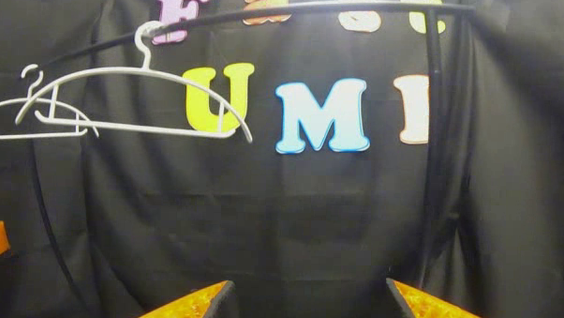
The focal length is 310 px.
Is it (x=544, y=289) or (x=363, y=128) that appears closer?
(x=544, y=289)

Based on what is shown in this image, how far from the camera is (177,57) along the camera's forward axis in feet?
3.883

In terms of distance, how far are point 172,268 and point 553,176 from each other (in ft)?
4.494

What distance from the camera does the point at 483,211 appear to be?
0.808 m

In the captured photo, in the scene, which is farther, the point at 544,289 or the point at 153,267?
the point at 153,267

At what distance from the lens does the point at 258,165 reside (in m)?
1.076

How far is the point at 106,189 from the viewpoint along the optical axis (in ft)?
3.613

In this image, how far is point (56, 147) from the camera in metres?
0.906

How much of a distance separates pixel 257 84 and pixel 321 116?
29.0 cm

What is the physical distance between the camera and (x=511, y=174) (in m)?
0.736

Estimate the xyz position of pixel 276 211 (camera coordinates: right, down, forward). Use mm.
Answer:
(-20, 210, 1045)

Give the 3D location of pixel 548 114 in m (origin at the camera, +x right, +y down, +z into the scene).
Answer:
(0.778, -0.152, 0.612)

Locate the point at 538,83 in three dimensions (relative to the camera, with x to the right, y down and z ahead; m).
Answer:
(0.776, -0.268, 0.639)

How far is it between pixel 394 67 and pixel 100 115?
123.9cm

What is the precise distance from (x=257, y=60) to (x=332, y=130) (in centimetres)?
44.3

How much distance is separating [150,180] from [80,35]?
0.898 meters

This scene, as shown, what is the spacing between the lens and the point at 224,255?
1048 millimetres

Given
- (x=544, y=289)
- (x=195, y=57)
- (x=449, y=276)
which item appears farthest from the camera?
(x=195, y=57)

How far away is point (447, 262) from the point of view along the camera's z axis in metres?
0.977

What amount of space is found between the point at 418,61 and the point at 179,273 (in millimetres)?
1338

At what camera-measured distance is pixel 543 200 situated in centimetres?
61.5

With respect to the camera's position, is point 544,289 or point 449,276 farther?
point 449,276

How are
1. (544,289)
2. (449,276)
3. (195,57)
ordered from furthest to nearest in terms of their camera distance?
(195,57) > (449,276) > (544,289)
